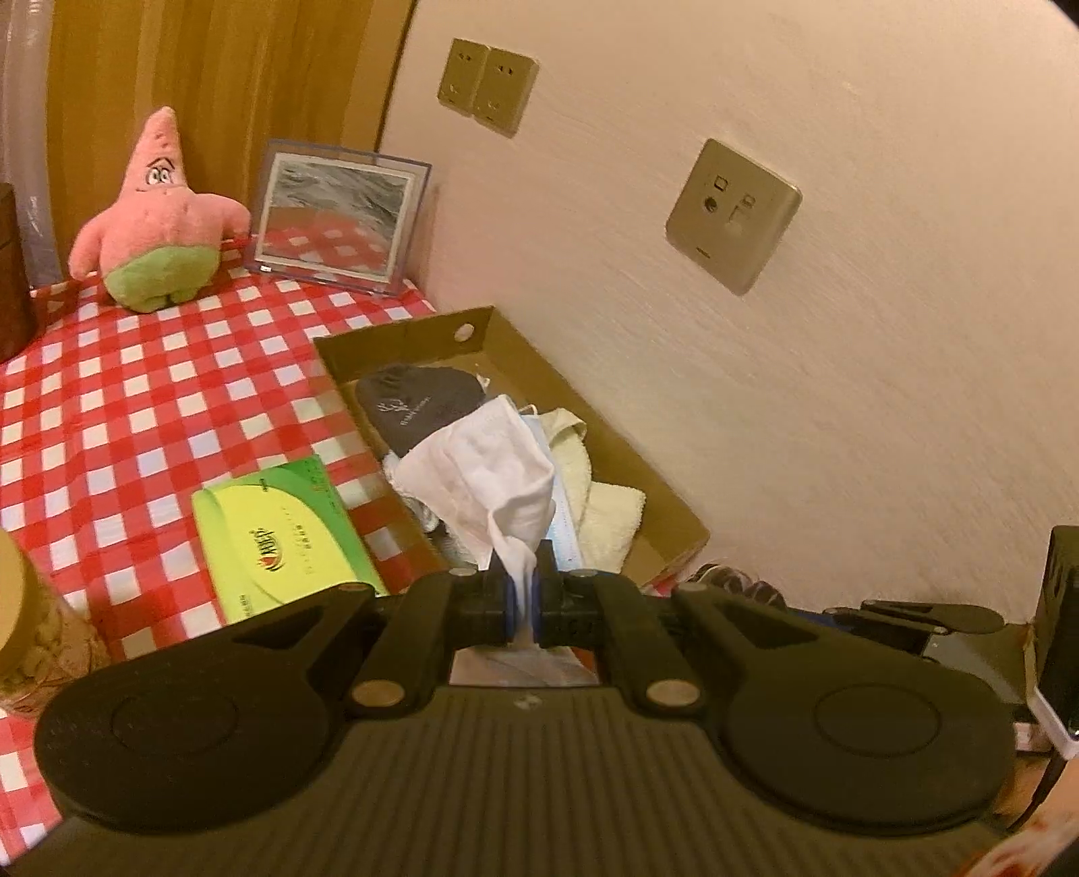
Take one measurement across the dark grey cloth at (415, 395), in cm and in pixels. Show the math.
Real span ≈ 7.8 cm
Endpoints: (369, 425), (458, 369)
Span in the image = √((458 − 369)² + (425 − 369)²) = 105 px
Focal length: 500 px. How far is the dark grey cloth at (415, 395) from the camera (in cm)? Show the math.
Depth = focal length × real span ÷ span in the image = 500 × 7.8 ÷ 105 = 37.1 cm
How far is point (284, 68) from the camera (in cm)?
48.2
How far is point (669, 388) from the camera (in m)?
0.409
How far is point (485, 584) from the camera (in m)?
0.107
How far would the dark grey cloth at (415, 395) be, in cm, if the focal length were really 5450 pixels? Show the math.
Depth = focal length × real span ÷ span in the image = 5450 × 7.8 ÷ 105 = 404.9 cm
